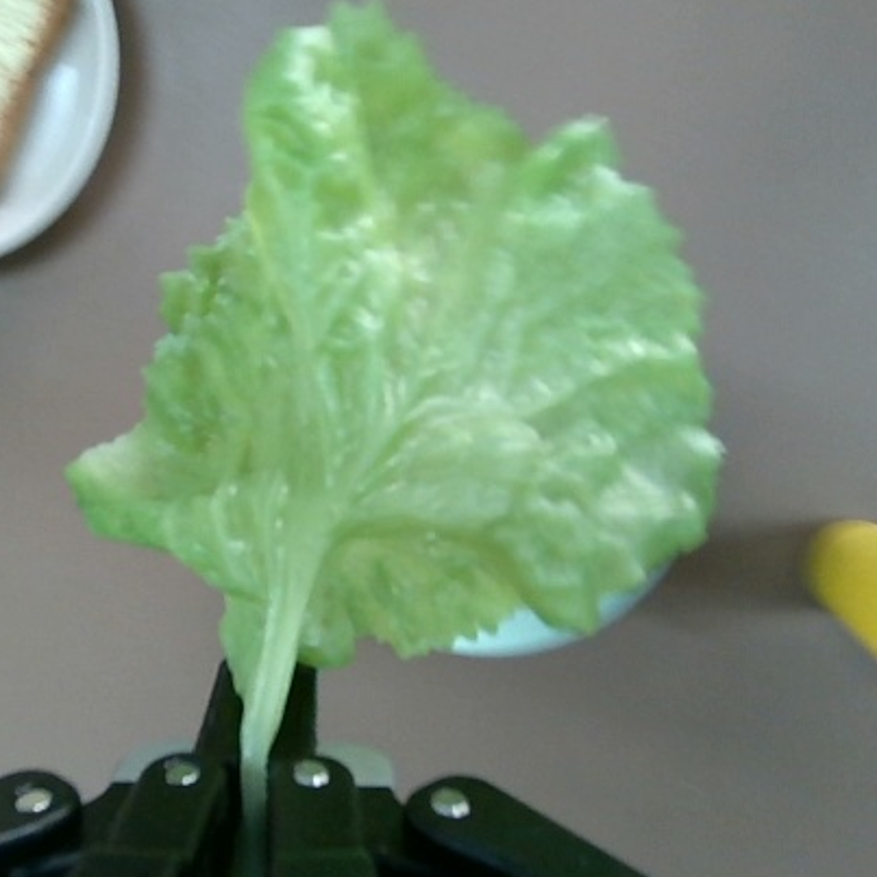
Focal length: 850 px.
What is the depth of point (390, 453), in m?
0.14
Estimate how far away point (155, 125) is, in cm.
41.4
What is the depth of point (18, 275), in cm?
43.6
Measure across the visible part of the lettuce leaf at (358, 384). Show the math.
Actual size ≈ 11.4 cm
Edges: (126, 541), (648, 190)
Apparent size = sqrt((648 - 126)^2 + (541 - 190)^2) = 629 px
